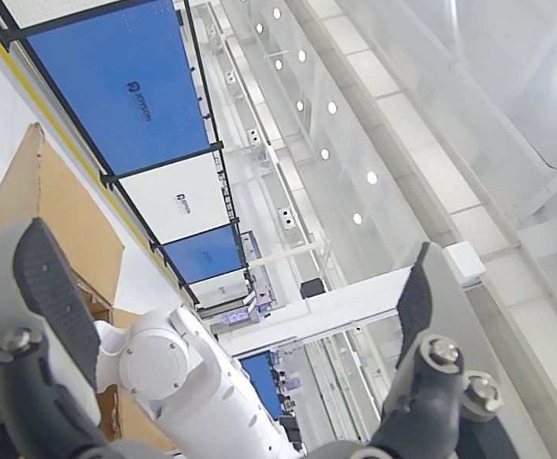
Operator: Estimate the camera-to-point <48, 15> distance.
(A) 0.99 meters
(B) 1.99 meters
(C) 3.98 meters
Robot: (B) 1.99 meters
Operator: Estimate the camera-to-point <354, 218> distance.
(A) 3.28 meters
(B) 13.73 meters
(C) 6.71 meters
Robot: (C) 6.71 meters
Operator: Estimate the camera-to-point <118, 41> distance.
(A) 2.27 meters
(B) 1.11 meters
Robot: (A) 2.27 meters
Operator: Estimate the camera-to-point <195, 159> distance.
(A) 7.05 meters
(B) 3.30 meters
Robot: (B) 3.30 meters
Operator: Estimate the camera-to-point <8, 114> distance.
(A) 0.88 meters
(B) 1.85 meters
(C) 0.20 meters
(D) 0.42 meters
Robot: (B) 1.85 meters
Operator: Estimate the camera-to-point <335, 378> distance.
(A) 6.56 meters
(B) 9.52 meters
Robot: (A) 6.56 meters
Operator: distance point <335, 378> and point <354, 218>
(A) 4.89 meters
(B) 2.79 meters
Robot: (B) 2.79 meters
